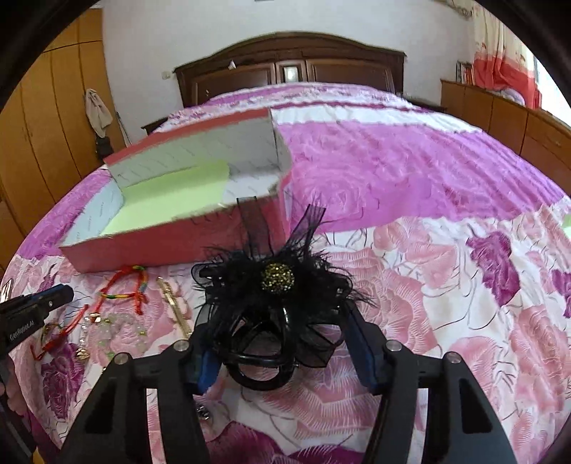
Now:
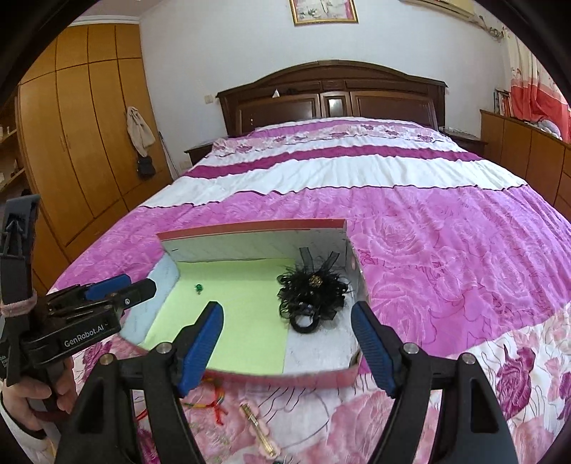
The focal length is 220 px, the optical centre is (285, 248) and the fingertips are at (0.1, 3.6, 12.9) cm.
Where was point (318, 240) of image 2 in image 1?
[247, 135]
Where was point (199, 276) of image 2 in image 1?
[142, 196]
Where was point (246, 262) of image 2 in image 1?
[184, 172]
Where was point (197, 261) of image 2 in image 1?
[140, 181]
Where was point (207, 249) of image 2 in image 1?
[148, 165]
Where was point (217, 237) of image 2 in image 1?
[155, 148]
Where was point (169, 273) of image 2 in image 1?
[114, 198]
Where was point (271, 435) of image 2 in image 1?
[189, 314]
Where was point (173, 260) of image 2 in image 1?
[118, 186]
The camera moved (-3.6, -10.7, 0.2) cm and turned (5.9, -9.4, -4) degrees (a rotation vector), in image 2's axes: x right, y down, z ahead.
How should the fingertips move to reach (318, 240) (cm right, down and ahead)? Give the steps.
In image 1: (247, 135)
Lens distortion: too large to triangulate
Estimated depth ≈ 25.5 cm
Right of the camera = (x - centre x) × depth / focal length = (318 - 285) × 25.5 / 220 = 3.8 cm
Down from the camera = (y - centre y) × depth / focal length = (240 - 248) × 25.5 / 220 = -0.9 cm
From the fingertips = (right, down, depth) - fingertips = (3.8, -0.9, 25.5) - (0.1, 3.6, 12.9) = (3.7, -4.5, 12.6) cm
Would closing now pinch that exact spot? no
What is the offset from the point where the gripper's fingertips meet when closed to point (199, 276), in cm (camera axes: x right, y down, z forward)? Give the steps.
In image 1: (142, 196)
Lens distortion: too large to triangulate
Estimated depth ≈ 31.9 cm
Right of the camera ≈ -13.3 cm
Down from the camera ≈ 4.4 cm
From the fingertips = (right, down, depth) - fingertips = (-13.3, 4.4, 31.9) - (0.1, 3.6, 12.9) = (-13.4, 0.8, 19.0) cm
Would closing now pinch that exact spot? no
